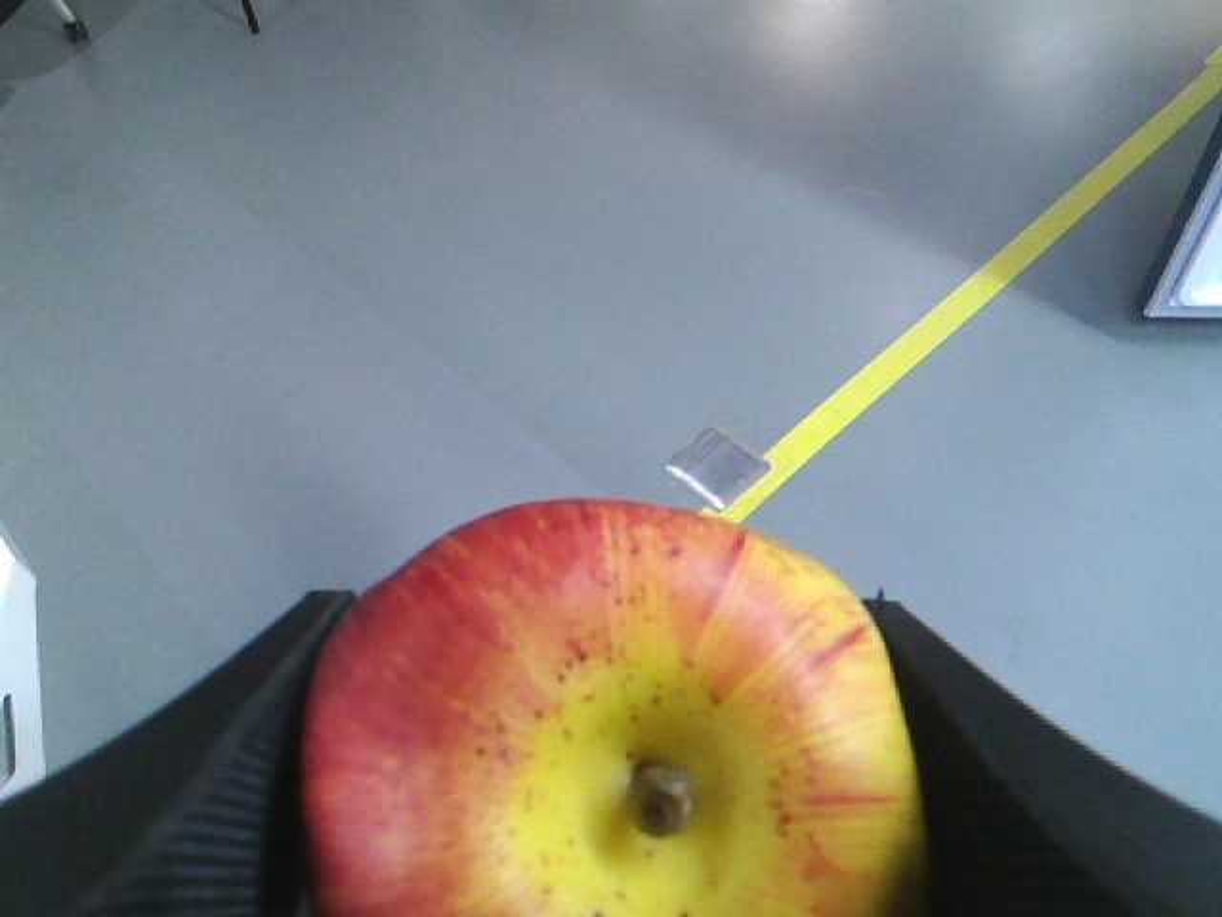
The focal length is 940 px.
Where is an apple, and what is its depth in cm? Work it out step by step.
Location: (604, 707)
Endpoints: (306, 707), (900, 707)
Size in pixels = 900 - 306 = 594 px
Real size ≈ 6.2 cm
Distance = focal length × real size / size in pixels = 940 × 6.2 / 594 = 9.8 cm
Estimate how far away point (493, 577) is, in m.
0.102
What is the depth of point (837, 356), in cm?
151.8
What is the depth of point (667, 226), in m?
1.763
